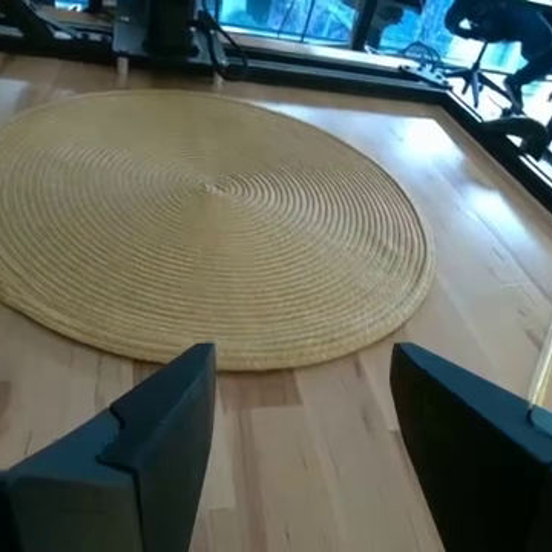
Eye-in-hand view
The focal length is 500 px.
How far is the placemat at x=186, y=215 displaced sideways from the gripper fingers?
That's 7 centimeters to the left.
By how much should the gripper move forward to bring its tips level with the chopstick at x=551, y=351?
About 19 centimeters along the axis.
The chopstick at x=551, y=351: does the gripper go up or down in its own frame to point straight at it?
Move the gripper down.
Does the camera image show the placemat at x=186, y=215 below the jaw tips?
No.
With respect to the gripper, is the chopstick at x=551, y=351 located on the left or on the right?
Looks like right.
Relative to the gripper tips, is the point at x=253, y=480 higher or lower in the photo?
The point at x=253, y=480 is lower in the photo.
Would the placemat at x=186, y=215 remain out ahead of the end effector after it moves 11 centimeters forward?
yes
